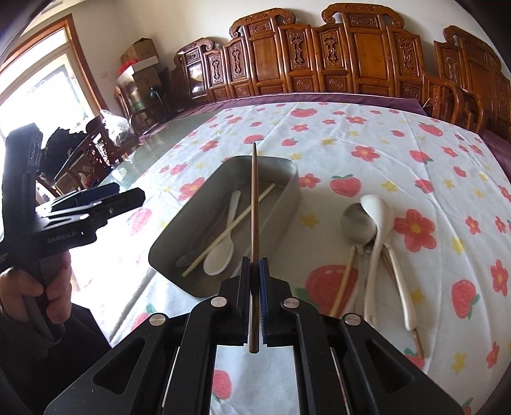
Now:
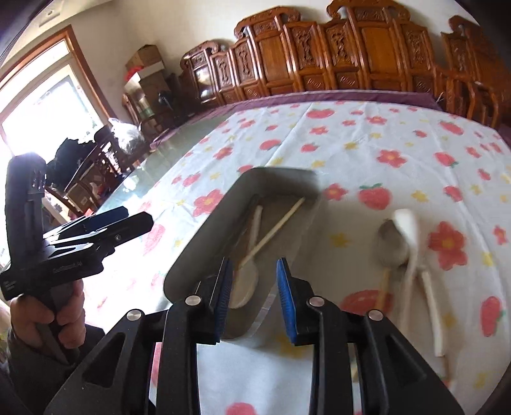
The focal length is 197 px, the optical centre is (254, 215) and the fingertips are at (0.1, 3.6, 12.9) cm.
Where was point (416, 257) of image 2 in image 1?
[382, 237]
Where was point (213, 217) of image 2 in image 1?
[195, 197]
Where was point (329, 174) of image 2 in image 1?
[304, 165]
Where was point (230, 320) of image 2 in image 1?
[203, 283]
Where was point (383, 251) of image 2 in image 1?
[350, 231]
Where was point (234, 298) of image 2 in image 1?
[211, 266]
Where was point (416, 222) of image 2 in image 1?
[381, 206]
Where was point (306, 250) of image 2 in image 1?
[278, 229]
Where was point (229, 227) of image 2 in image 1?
[210, 209]
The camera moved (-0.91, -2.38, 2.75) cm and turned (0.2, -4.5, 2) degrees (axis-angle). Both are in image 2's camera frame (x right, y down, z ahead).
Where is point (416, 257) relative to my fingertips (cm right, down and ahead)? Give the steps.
In image 1: (382, 237)
Lens distortion: too large to triangulate
Estimated depth ≈ 14.4 cm
Right of the camera ≈ 16.3 cm
Down from the camera ≈ 4.2 cm
Offset = (right, down, depth) - fingertips = (16.3, 4.2, 14.4) - (0.1, 3.6, 12.9) = (16.2, 0.6, 1.5) cm
If I closed now, would that point be between the fingertips? no
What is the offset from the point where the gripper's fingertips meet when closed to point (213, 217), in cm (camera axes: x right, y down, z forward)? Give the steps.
In image 1: (195, 197)
Lens distortion: small
With the camera's turn undone = (195, 197) rotated by (-0.2, 4.5, -2) degrees = (211, 200)
Disparity in y = 200 - 217 = -17 px
Pixels from centre = 200 - 215 = -15 px
Depth = (focal length * move down - pixels from centre * move ahead) / disparity = (197 * (-2.38) - (-15) * 2.75) / (-17) = (-468.86 - (-41.25)) / (-17) = -427.61 / (-17) = 25.2 cm
Right of the camera = (x - centre x) * depth / focal length = (213 - 254) * 25.2 / 197 = -5.2 cm
Down from the camera = (y - centre y) * depth / focal length = (217 - 215) * 25.2 / 197 = 0.3 cm
Offset = (right, down, depth) - fingertips = (-5.2, 0.3, 25.2) - (0.1, 3.6, 12.9) = (-5.3, -3.3, 12.3) cm
If I closed now, would that point be between the fingertips? no
